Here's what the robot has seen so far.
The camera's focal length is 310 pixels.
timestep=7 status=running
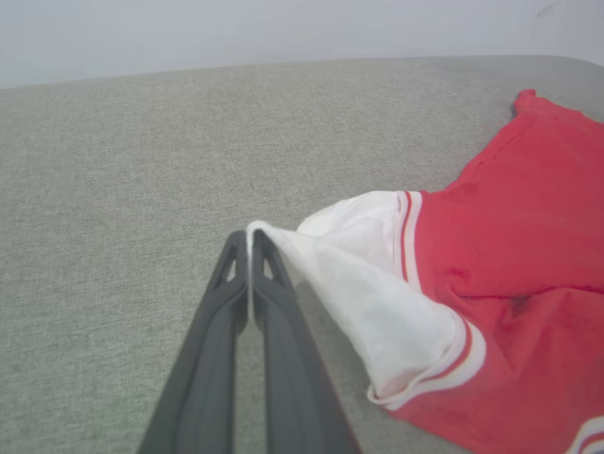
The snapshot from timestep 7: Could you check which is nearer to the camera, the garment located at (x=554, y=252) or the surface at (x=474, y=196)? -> The garment located at (x=554, y=252)
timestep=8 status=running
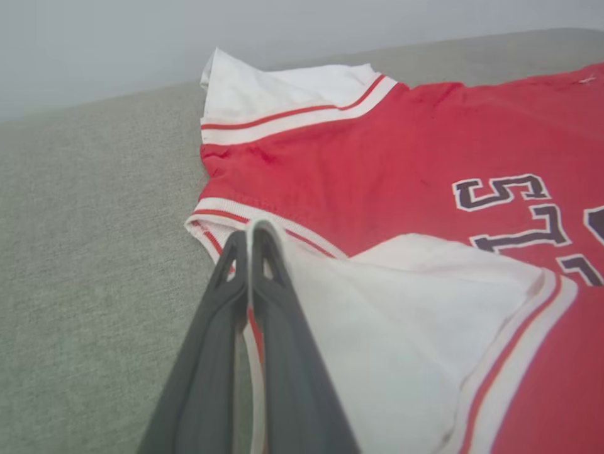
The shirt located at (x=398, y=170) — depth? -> 21.2 centimetres
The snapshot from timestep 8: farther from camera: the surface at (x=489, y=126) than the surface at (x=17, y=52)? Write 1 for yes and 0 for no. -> 0
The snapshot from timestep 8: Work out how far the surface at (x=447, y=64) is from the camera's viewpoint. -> 33.3 centimetres
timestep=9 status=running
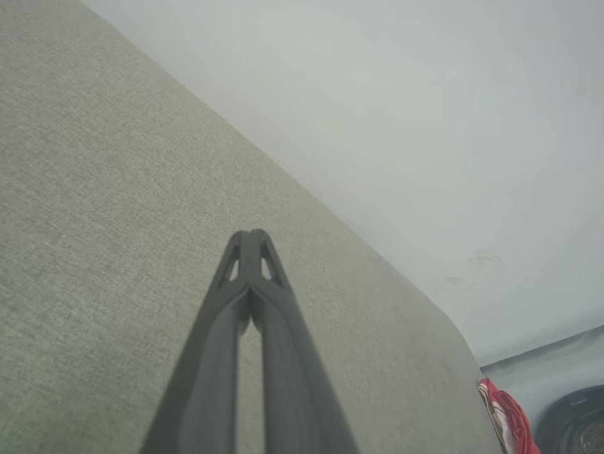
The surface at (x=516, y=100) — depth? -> 60.8 centimetres
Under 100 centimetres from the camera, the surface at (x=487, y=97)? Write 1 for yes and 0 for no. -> 1
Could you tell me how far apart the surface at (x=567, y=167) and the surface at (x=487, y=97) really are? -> 27.2 centimetres
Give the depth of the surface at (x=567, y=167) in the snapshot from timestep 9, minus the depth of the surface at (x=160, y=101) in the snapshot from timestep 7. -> 41.2 centimetres
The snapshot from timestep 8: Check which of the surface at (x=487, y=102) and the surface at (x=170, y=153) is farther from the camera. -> The surface at (x=487, y=102)
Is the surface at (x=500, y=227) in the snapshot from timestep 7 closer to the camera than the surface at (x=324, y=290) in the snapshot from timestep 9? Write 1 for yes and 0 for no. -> 1
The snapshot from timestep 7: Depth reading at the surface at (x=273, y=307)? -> 7.4 centimetres
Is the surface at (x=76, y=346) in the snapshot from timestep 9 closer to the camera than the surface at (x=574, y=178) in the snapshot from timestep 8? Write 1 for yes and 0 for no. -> 1
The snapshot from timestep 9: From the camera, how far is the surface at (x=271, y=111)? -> 60.1 centimetres
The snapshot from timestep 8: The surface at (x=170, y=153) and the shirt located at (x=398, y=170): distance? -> 16.0 centimetres
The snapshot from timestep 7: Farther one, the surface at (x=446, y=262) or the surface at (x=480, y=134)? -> The surface at (x=480, y=134)
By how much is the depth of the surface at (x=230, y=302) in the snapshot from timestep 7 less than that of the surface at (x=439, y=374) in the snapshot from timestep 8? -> 6.0 centimetres
